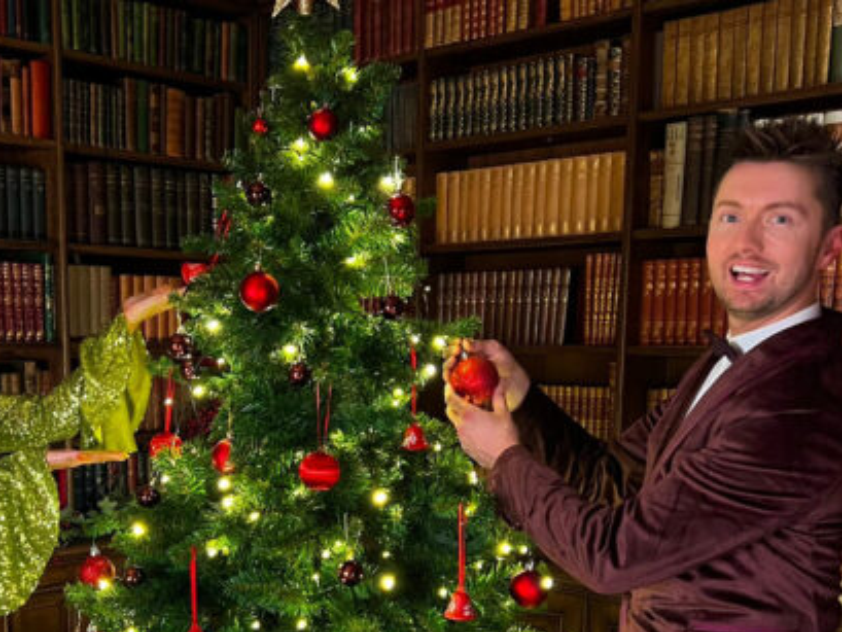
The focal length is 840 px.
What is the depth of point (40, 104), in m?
2.88
